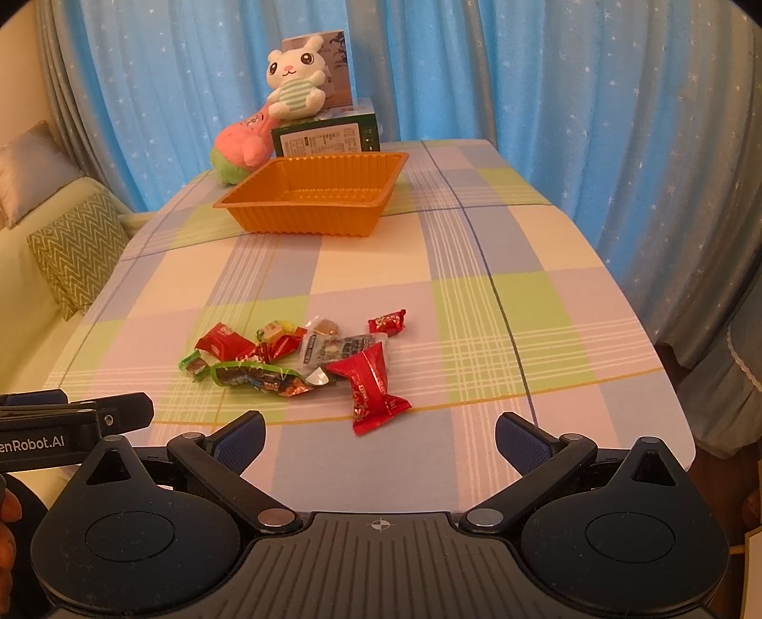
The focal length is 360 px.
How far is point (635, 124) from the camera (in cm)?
66.7
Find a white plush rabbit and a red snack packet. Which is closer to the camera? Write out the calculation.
White plush rabbit: at (295, 72), depth ≈ 54.1 cm
Red snack packet: at (363, 368), depth ≈ 29.1 cm
Compare the depths: 29.1 < 54.1
Answer: red snack packet
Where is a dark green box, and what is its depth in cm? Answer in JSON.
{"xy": [334, 130], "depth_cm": 59.6}
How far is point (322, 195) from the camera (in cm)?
60.6
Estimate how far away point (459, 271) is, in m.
0.428
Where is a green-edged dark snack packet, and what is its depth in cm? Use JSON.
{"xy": [263, 377], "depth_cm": 30.8}
